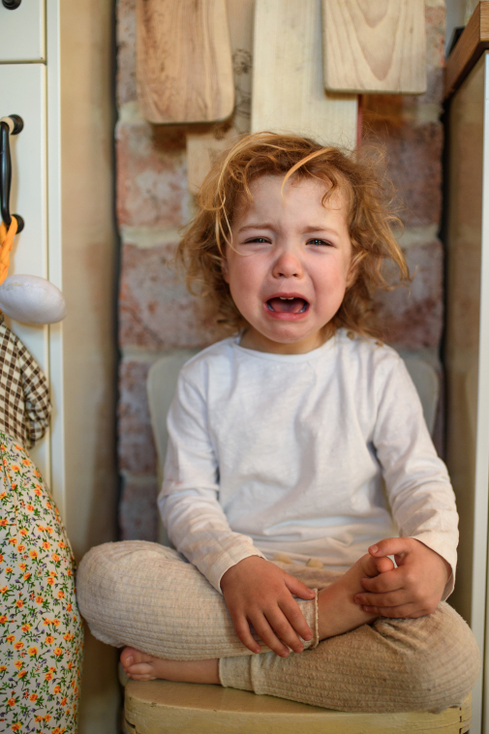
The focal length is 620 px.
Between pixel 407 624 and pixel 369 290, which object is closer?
pixel 407 624

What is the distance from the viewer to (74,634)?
796 mm

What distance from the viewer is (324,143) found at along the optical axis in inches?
39.2

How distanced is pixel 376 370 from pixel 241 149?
15.7 inches

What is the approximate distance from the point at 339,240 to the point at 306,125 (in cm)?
23

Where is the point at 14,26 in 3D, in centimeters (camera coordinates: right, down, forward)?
(-31, -45, 82)

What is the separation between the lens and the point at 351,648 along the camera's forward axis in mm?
727

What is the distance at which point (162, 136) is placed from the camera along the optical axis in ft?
3.60

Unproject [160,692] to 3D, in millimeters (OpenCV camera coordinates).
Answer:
(-99, 385, 745)

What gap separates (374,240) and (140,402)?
1.66ft

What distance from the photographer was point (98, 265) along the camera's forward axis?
106 centimetres

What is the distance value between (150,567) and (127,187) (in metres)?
0.66

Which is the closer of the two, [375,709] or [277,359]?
[375,709]

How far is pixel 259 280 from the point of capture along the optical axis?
88 cm

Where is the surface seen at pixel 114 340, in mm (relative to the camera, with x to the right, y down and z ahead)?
(-242, -50, 1162)

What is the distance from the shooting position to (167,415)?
42.4 inches

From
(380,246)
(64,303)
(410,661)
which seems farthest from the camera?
(380,246)

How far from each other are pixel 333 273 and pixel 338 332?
170 mm

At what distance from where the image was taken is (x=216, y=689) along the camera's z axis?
2.46 feet

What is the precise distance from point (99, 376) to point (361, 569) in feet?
1.83

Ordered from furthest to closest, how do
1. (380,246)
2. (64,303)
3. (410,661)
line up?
(380,246)
(64,303)
(410,661)

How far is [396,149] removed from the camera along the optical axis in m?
1.06

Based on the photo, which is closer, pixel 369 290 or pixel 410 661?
pixel 410 661
